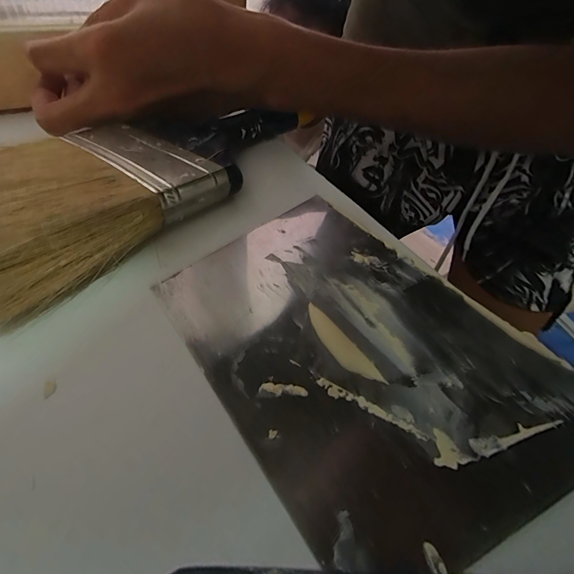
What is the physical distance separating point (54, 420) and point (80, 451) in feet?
0.043

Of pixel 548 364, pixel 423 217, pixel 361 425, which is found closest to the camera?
pixel 361 425

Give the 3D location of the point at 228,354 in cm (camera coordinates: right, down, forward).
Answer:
(-1.9, 2.1, 11.4)

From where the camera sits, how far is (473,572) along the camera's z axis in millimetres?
82

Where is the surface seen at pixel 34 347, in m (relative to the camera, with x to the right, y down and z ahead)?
(-0.082, 0.019, 0.112)

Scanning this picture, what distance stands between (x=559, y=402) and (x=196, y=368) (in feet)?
0.359

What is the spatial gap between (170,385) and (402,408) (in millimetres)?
68

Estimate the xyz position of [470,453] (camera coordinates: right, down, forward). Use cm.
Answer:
(4.7, 4.3, 9.9)

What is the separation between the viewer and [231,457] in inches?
3.57

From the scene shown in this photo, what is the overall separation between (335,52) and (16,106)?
0.759 ft

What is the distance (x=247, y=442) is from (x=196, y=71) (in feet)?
0.626

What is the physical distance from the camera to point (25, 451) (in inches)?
3.58

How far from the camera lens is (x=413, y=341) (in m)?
0.124

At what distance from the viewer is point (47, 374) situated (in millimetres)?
105

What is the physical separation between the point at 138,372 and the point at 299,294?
0.061 meters

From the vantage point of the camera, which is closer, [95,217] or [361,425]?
[361,425]

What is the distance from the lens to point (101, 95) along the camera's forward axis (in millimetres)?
180

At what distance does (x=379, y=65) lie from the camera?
20.2cm

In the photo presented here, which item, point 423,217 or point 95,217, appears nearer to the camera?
point 95,217

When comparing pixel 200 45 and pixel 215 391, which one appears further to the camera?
pixel 200 45

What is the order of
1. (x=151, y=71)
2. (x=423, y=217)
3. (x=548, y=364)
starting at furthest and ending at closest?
(x=423, y=217)
(x=151, y=71)
(x=548, y=364)

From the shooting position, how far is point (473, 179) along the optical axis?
402 millimetres

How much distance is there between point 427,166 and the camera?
0.430 m
